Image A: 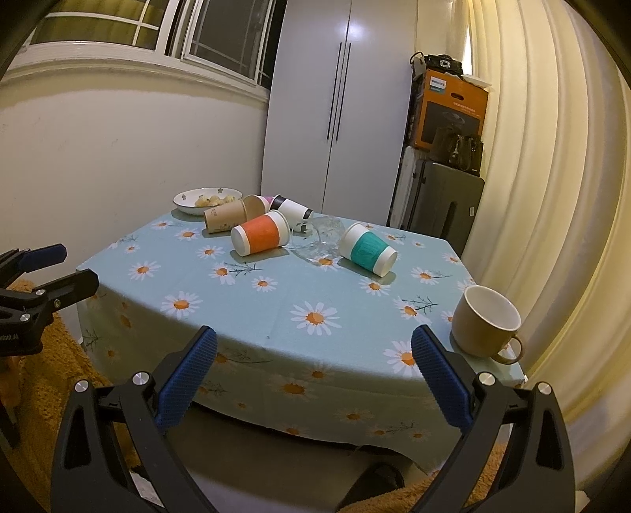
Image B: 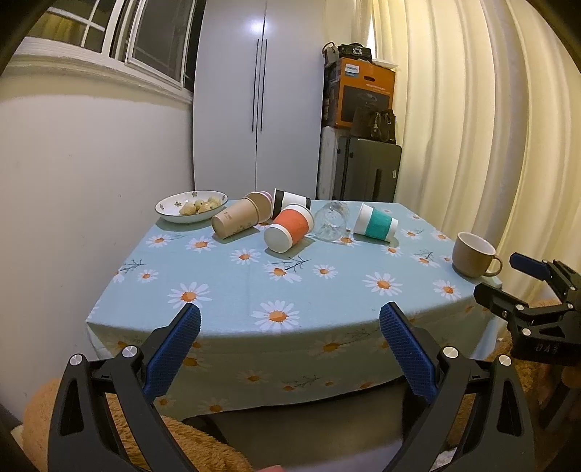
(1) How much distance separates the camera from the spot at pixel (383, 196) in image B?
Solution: 55.3 in.
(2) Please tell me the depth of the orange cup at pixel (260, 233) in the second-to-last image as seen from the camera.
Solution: 16.4 in.
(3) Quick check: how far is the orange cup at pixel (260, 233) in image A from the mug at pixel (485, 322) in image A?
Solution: 14.7 in.
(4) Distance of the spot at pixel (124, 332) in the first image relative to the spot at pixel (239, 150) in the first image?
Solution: 54.4 in.
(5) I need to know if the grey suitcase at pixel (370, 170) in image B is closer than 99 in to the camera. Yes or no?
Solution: Yes.
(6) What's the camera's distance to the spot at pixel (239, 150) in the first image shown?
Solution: 55.3 in.
